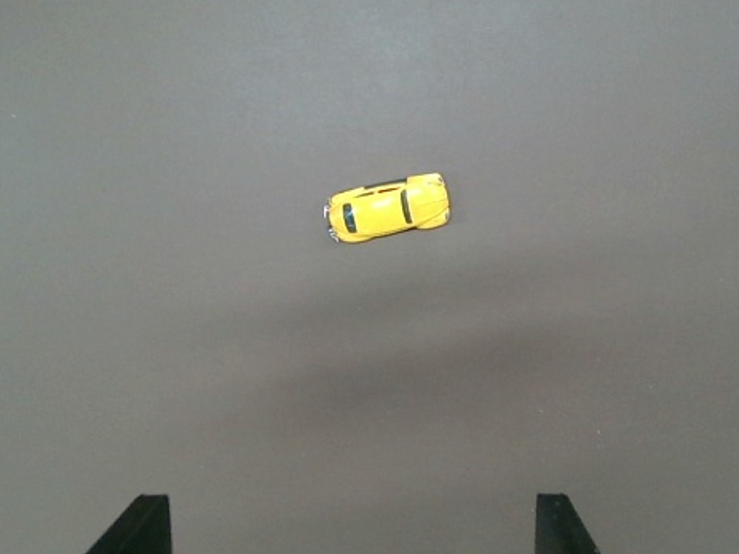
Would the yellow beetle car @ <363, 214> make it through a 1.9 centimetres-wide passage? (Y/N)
N.
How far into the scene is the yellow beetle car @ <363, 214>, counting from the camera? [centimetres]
About 53.5 centimetres.
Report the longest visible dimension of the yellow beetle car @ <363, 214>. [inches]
About 4.3 inches.
